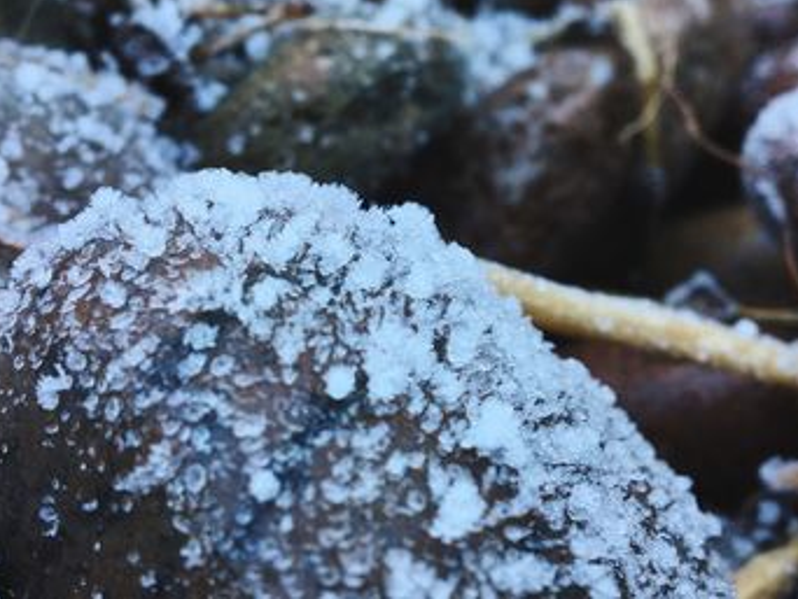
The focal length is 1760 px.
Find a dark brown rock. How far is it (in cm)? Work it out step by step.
Position in the image: (337, 106)
Edges: (197, 136), (463, 80)
Apparent span = √((463 − 197)² + (136 − 80)²) = 272 px
Real span ≈ 2.9 cm
Distance from the camera = focal length × real span / apparent span = 1760 × 2.9 / 272 = 18.8 cm
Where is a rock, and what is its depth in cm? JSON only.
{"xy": [302, 416], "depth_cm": 12.7}
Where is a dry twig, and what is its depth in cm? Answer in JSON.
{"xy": [677, 334], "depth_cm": 17.4}
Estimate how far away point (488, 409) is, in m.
0.13
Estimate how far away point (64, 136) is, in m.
0.17
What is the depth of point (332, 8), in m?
0.19
